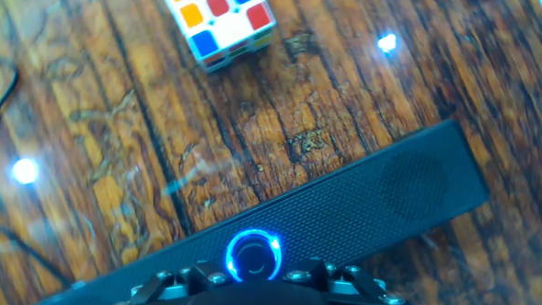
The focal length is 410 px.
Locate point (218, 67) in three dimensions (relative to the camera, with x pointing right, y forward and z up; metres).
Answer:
(-0.040, 0.319, 0.065)

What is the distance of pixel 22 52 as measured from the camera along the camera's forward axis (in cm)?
31.7

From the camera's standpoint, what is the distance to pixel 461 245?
33.4cm

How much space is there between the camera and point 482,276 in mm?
335

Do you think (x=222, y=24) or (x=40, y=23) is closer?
(x=222, y=24)

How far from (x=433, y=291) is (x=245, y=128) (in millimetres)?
198

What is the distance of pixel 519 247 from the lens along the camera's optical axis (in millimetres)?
336

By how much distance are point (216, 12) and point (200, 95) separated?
2.99 inches

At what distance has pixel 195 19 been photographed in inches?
10.45

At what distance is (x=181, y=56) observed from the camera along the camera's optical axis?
32.2 centimetres

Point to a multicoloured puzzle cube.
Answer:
[218,22]

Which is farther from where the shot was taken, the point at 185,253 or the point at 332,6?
the point at 332,6

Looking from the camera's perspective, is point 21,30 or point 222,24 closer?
point 222,24

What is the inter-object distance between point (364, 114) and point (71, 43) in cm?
23.4

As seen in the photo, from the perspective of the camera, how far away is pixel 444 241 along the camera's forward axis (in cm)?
33.3

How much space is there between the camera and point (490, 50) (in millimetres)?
331

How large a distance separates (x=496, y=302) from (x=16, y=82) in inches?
16.26

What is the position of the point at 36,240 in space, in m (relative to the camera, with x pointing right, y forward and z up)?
(-0.182, 0.322, -0.068)
